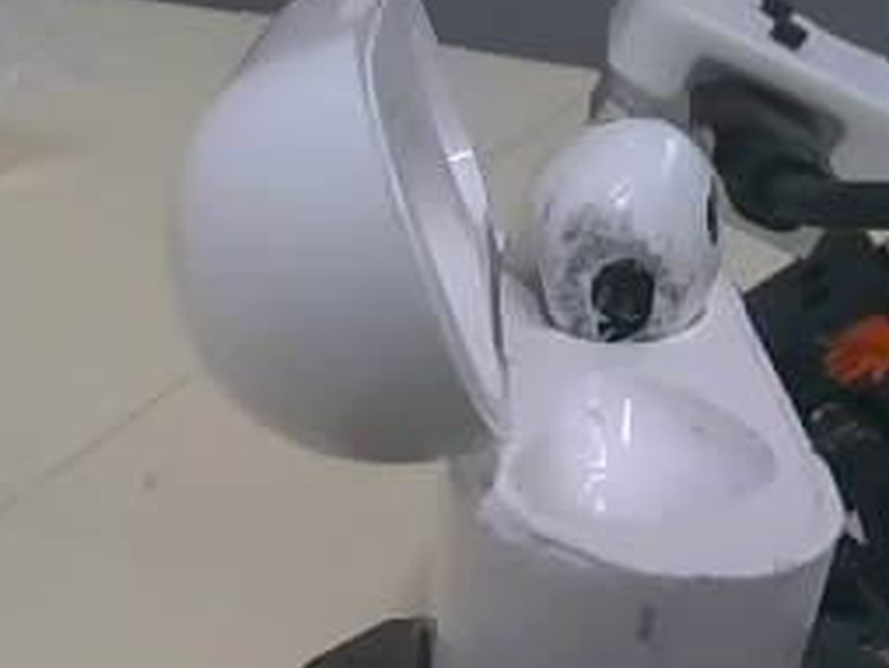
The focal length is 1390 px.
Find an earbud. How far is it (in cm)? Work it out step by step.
Location: (624, 208)
Edge pixels: (530, 230), (719, 230)
Size in pixels = 719 - 530 = 189 px
True size: about 1.1 cm
Depth = focal length * true size / size in pixels = 1390 * 1.1 / 189 = 8.1 cm
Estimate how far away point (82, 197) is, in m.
0.477
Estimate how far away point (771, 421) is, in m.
0.077
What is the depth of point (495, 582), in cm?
7.0
